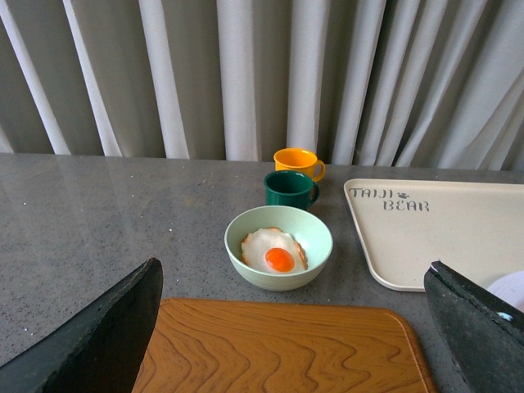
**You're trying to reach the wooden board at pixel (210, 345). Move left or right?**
left

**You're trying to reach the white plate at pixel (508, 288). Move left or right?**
right

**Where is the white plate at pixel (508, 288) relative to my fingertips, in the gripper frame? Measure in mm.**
right by 264 millimetres / down by 193 millimetres / forward by 183 millimetres

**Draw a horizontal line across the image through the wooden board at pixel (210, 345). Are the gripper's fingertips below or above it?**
above

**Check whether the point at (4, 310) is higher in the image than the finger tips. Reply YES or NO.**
NO

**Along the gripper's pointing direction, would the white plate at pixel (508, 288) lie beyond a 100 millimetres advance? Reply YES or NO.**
YES

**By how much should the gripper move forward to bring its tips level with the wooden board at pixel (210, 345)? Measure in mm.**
roughly 125 millimetres

